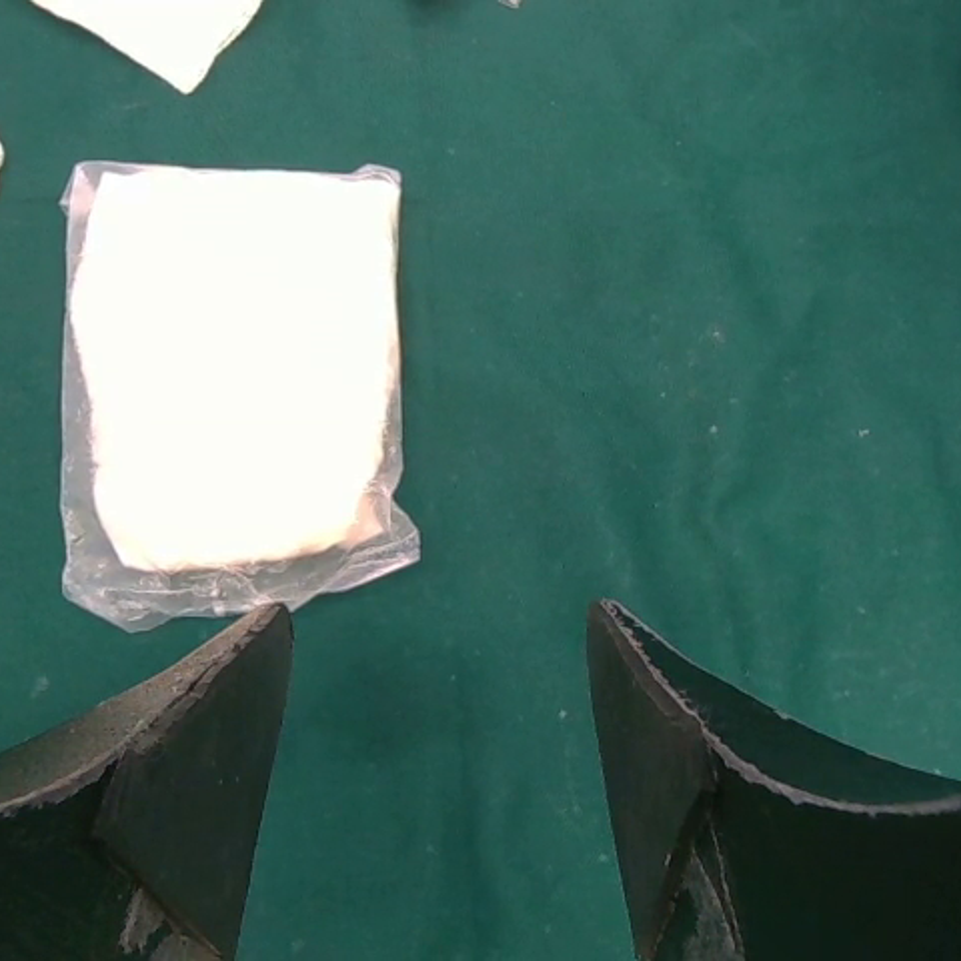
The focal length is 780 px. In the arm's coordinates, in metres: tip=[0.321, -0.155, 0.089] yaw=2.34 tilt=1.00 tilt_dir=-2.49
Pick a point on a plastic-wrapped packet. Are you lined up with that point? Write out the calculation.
Plastic-wrapped packet: pixel (233, 455)
Where the gripper would land if it went straight down: (402, 612)
Gap right in the picture: about -0.046 m
Gap up in the picture: about 0.039 m
Picture right, in the arm's axes = (cos(yaw), sin(yaw)) = (cos(2.34), sin(2.34)) = (-0.696, 0.718)
Picture up, in the arm's axes = (-sin(yaw), cos(yaw)) = (-0.718, -0.696)
Move = gap right * picture right + gap up * picture up = -0.046 * (-0.696, 0.718) + 0.039 * (-0.718, -0.696) = (0.004, -0.060) m
Target = tip + move = (0.321, -0.155) + (0.004, -0.060) = (0.325, -0.215) m
Length of the move = sqrt(0.004^2 + (-0.060)^2) = 0.060 m
Lined up (within 0.02 m)? 0.060 >= 0.02, so no
